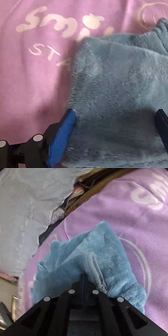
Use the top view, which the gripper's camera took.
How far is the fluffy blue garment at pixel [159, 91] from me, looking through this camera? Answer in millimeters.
110 mm.
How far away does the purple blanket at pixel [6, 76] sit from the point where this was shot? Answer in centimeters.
15.0 cm.
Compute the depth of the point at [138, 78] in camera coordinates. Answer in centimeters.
11.8 cm.
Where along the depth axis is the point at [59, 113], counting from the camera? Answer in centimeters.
13.4 cm.
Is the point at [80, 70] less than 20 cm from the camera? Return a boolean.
True
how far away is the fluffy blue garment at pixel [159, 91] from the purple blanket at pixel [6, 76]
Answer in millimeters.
174 mm.
